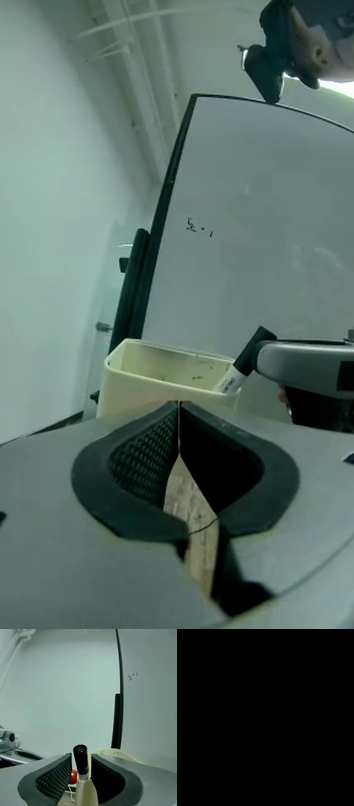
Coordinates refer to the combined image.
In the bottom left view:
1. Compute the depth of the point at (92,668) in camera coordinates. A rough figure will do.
About 5 ft
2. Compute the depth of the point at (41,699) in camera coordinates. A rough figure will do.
About 5 ft
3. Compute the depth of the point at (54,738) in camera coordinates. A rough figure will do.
About 5 ft
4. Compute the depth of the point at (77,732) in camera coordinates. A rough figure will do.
About 5 ft
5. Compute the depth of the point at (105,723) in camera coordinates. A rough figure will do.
About 5 ft
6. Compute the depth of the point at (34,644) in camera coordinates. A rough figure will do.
About 5 ft
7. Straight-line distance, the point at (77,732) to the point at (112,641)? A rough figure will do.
About 7 ft
